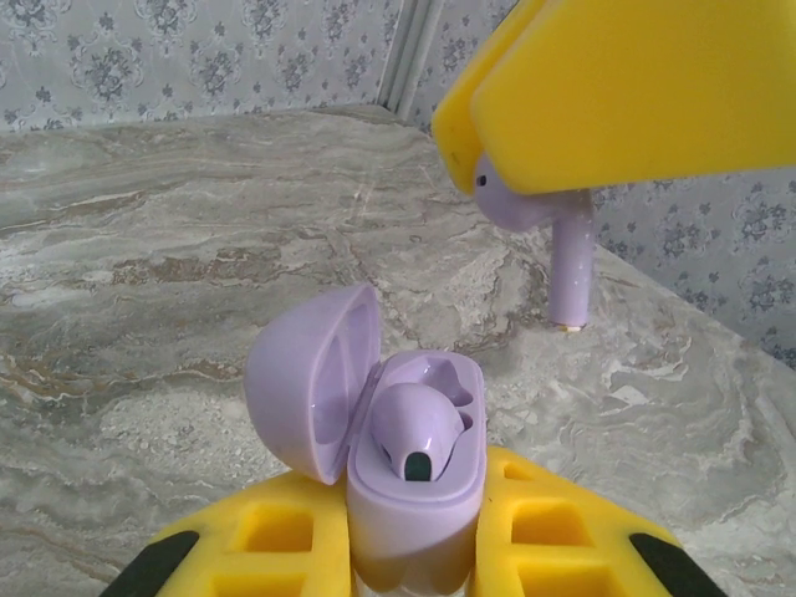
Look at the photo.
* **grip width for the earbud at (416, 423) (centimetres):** 1.3
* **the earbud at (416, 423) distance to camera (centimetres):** 6.7
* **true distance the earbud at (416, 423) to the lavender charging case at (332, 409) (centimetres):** 1.4
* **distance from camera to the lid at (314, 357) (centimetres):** 6.6
